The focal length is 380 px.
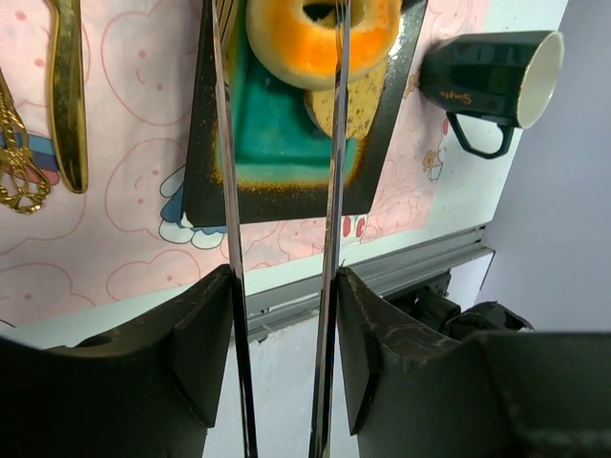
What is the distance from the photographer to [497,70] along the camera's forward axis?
33.0cm

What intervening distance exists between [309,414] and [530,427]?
0.537 meters

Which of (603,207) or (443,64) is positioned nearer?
(443,64)

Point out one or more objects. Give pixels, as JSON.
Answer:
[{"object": "ring-shaped bread", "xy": [320, 32]}]

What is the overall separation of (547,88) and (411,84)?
0.129 m

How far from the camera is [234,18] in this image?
0.747 feet

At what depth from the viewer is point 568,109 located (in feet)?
2.091

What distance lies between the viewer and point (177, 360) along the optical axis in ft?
0.265

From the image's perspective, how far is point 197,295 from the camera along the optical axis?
4.31 inches

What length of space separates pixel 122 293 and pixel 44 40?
0.528ft

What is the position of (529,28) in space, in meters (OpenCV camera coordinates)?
(0.333, -0.294, 0.533)

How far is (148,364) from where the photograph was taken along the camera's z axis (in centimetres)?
6.6

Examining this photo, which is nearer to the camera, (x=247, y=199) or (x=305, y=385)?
(x=247, y=199)

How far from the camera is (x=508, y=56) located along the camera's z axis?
324 mm

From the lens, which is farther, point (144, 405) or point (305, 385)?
point (305, 385)

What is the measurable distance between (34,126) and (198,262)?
0.473 feet

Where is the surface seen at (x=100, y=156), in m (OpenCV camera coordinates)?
(-0.118, -0.046, 0.222)

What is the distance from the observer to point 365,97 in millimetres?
307
